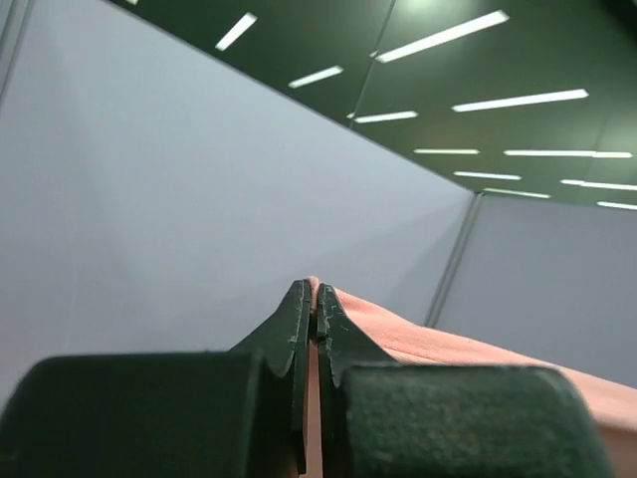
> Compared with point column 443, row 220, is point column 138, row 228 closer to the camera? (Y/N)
Y
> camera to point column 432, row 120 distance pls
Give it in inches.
It's about 53.1 inches away.
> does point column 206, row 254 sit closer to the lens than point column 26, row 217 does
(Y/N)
N
